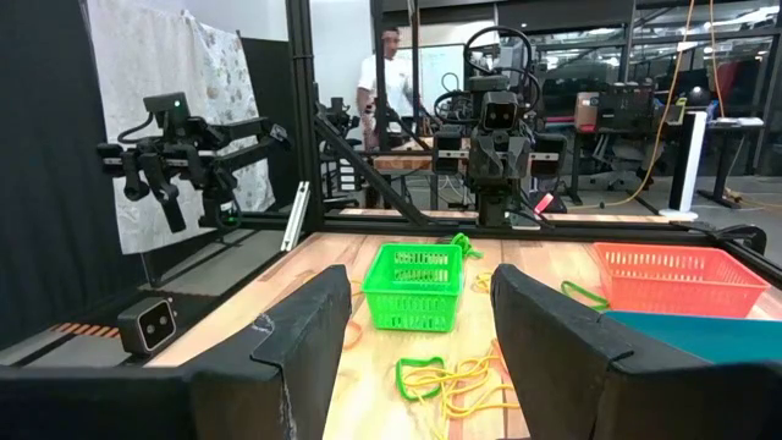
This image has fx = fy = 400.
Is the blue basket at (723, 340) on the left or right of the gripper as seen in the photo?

Right.

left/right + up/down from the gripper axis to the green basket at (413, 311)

Right: 1.6 cm, then down: 19.7 cm.

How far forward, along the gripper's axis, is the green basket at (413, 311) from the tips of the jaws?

Roughly 28.2 cm.

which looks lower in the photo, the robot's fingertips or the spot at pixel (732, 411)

The spot at pixel (732, 411).

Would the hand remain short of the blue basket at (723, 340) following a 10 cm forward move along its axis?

Yes.

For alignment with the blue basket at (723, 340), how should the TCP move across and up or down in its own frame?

Right: 27.7 cm, then down: 16.3 cm.

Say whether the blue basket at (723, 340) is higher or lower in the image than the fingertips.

Lower.

